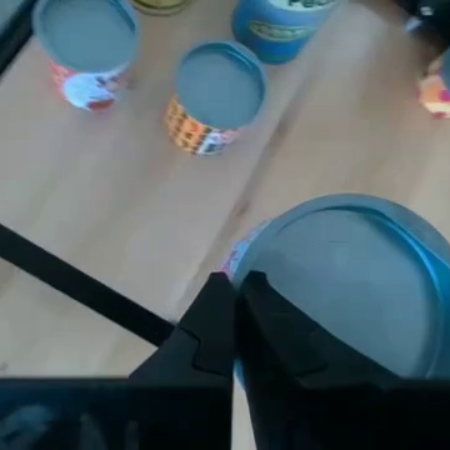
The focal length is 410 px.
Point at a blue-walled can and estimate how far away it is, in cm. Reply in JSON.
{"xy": [276, 24], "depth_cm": 29.1}
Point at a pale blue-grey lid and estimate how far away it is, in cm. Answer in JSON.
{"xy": [351, 255], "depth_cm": 11.6}
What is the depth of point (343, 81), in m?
0.40
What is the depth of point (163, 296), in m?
0.30
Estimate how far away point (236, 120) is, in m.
0.27
